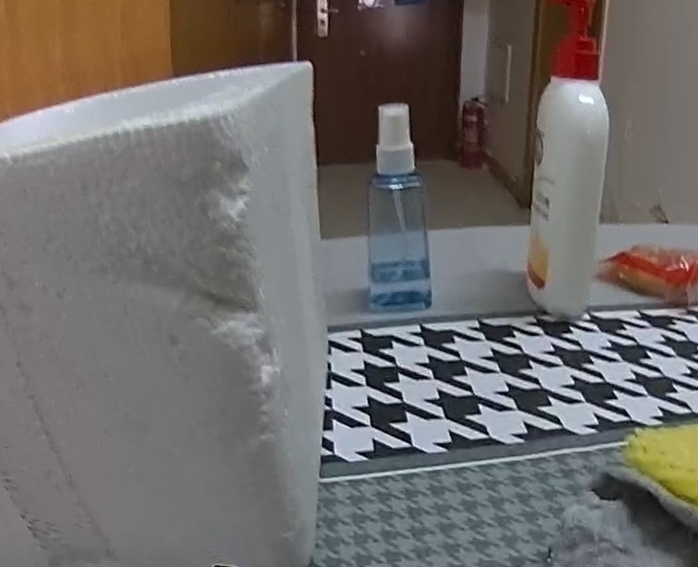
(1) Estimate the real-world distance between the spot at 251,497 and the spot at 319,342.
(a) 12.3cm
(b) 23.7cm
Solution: a
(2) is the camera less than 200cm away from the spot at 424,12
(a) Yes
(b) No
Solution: b
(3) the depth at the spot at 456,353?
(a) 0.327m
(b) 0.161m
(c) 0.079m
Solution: a
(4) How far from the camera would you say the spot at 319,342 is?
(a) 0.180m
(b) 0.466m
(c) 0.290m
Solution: c
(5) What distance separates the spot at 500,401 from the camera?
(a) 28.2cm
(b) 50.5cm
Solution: a
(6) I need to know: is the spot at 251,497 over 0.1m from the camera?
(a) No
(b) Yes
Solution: b
